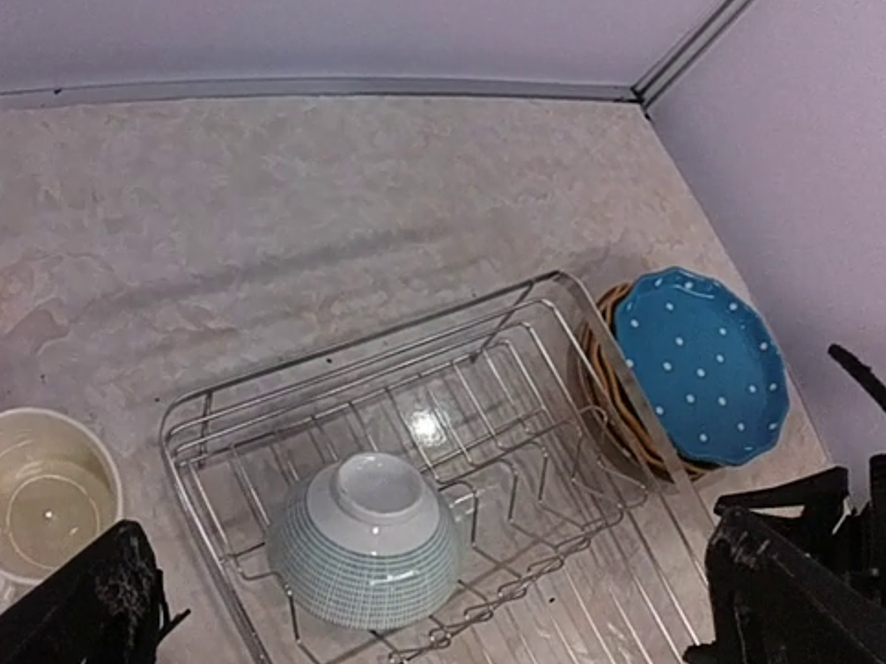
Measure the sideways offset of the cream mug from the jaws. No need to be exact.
Roughly 23 centimeters to the left.
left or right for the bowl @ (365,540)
It's left for the bowl @ (365,540).
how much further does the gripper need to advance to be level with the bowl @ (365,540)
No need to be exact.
Approx. 14 centimeters.
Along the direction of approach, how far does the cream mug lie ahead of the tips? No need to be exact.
16 centimeters or so.
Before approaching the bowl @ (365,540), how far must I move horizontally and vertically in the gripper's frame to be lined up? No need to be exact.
Shift 3 centimeters to the left and 18 centimeters down.
